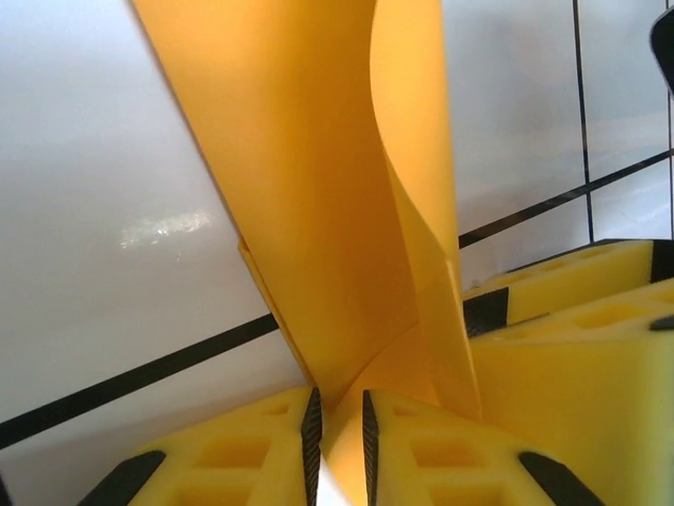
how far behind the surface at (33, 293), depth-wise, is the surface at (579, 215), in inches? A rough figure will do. 4
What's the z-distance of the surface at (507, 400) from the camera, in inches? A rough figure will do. 3
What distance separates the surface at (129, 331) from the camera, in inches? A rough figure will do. 3
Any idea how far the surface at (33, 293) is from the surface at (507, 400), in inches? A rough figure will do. 3
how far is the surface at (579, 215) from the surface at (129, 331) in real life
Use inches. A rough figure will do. 7
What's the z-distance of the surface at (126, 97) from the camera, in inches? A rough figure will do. 3
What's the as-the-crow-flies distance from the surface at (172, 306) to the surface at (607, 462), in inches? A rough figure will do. 3
